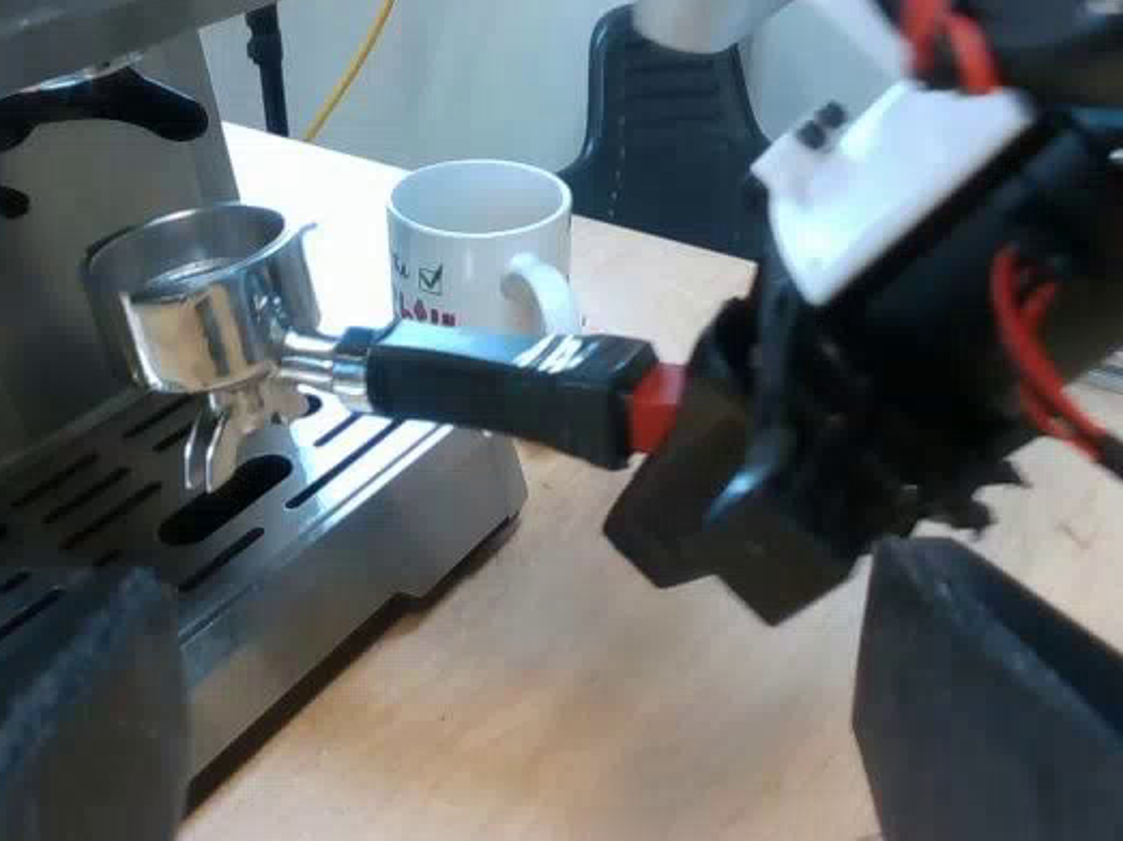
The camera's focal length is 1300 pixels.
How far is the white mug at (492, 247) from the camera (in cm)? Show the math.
True size ≈ 7.7 cm
Endpoints: (391, 247), (570, 247)
Apparent size = 570 - 391 = 179 px
Depth = focal length × true size / apparent size = 1300 × 7.7 / 179 = 55.9 cm
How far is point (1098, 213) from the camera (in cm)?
22.2
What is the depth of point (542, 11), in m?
1.542
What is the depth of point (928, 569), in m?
0.107
